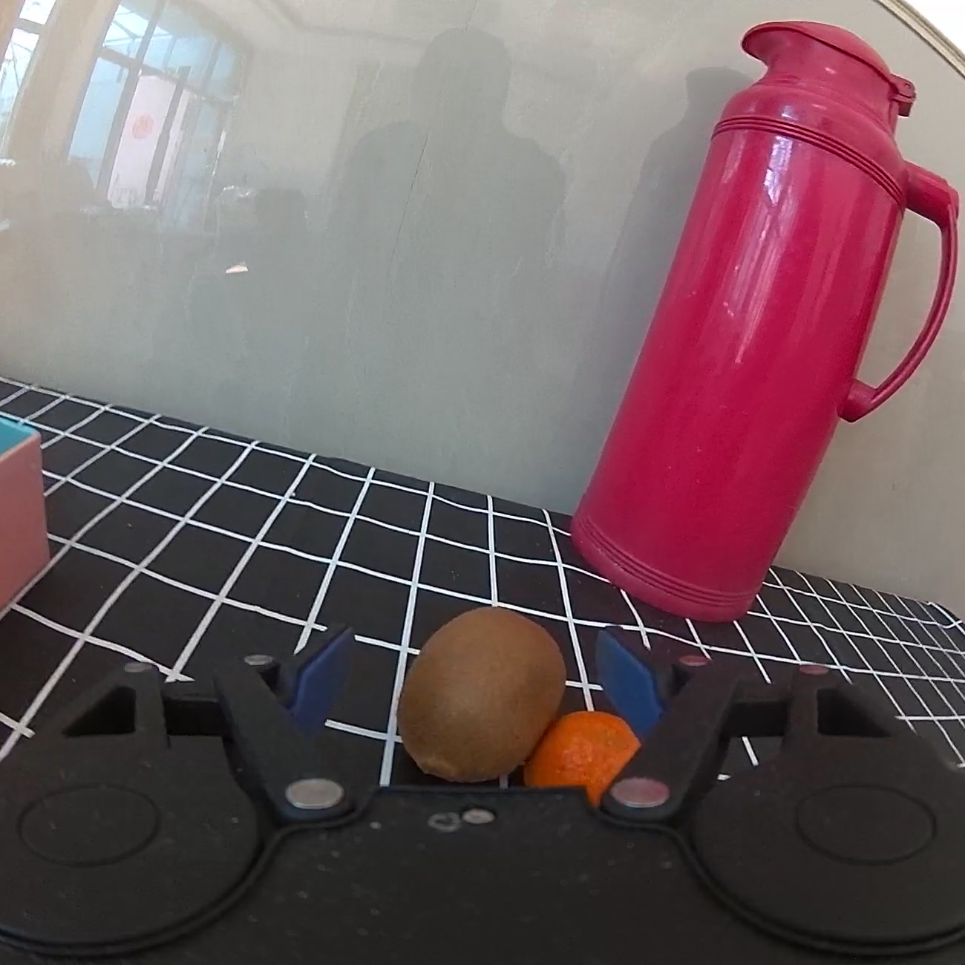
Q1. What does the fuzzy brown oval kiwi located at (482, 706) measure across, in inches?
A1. 1.7 in

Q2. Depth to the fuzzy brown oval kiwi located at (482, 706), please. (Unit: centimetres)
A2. 14.9 cm

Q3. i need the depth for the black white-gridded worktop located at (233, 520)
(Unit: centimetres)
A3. 25.2 cm

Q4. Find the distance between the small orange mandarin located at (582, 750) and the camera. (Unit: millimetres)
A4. 147 mm

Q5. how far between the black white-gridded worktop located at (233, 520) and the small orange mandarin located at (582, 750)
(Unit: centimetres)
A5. 19.4 cm

